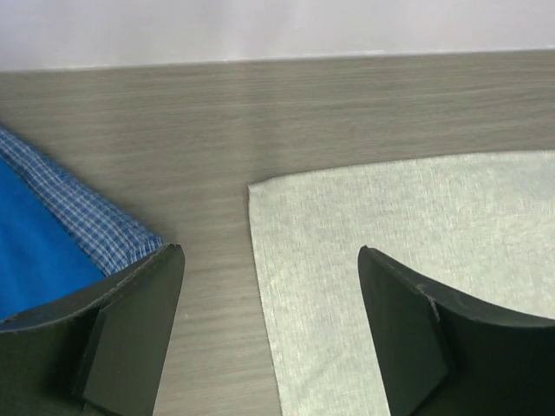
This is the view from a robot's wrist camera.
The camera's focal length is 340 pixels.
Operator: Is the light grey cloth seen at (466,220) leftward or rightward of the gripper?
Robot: Easy: right.
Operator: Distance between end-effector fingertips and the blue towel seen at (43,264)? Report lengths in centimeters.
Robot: That's about 20.0 centimeters.
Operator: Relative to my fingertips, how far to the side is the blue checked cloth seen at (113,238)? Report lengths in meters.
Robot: Best guess: 0.124 meters left.
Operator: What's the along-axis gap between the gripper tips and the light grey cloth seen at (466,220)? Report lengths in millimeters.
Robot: That'd be 119 millimeters.
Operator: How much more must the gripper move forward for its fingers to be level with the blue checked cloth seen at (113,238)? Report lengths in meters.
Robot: About 0.070 meters.
